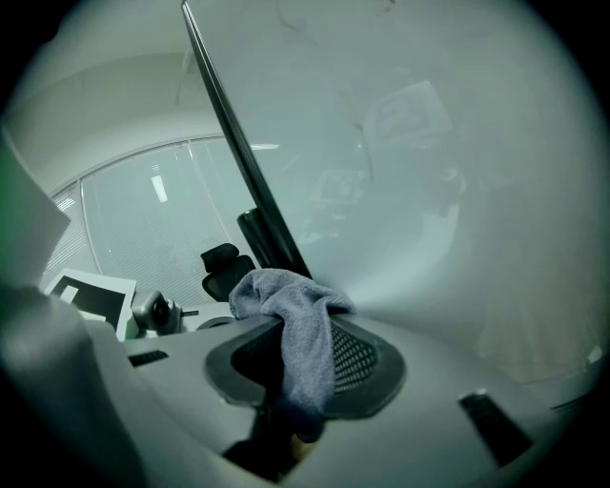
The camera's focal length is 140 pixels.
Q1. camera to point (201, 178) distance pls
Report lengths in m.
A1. About 1.084 m.

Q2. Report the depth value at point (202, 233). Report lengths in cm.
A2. About 105.4 cm.

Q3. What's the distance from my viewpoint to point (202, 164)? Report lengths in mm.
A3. About 1092 mm.

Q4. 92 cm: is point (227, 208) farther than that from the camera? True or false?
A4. True.

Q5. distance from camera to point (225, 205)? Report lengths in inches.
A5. About 47.8 in.

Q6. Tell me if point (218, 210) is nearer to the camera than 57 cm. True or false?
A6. False.

